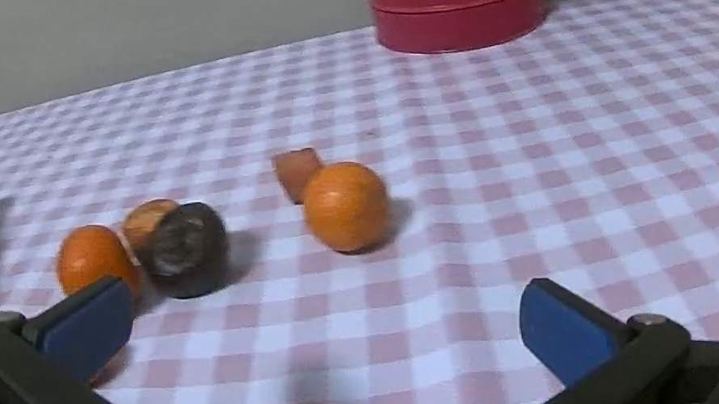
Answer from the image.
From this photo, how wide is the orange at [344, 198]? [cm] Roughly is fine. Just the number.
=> 4
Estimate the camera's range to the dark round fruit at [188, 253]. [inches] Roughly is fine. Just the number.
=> 10
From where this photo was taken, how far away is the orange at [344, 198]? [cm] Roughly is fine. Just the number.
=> 24
